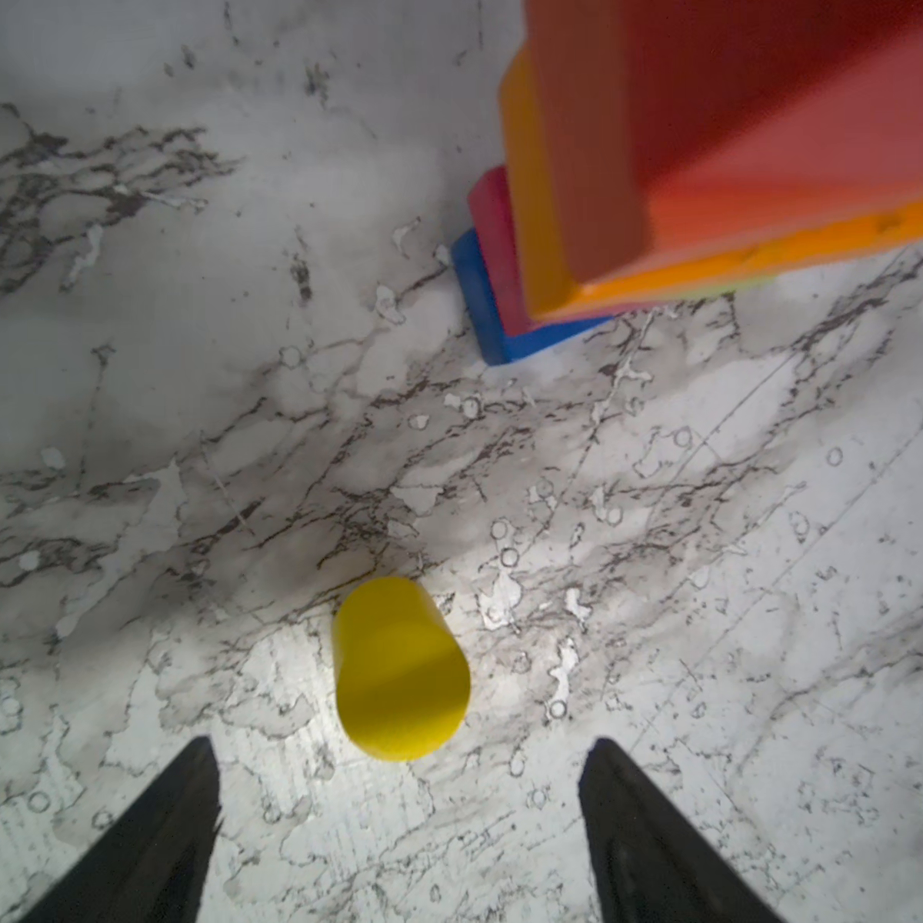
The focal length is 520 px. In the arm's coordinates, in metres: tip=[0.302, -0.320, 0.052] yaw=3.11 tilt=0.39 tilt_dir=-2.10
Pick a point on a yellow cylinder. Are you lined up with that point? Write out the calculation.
Yellow cylinder: at (395, 651)
Spot straight below the gripper: (380, 719)
Gap right in the picture ≈ 0.004 m
Gap up in the picture ≈ 0.014 m
Picture right, in the arm's axes = (cos(yaw), sin(yaw)) = (cos(3.11), sin(3.11)) = (-1.000, 0.032)
Picture up, in the arm's axes = (-sin(yaw), cos(yaw)) = (-0.032, -1.000)
Move = gap right × picture right + gap up × picture up = 0.004 × (-1.000, 0.032) + 0.014 × (-0.032, -1.000) = (-0.004, -0.014) m
New position = tip + move = (0.302, -0.320) + (-0.004, -0.014) = (0.298, -0.334) m
Length of the move = √((-0.004)² + (-0.014)²) = 0.015 m
Lined up (within 0.02 m)? 0.015 < 0.02, so yes
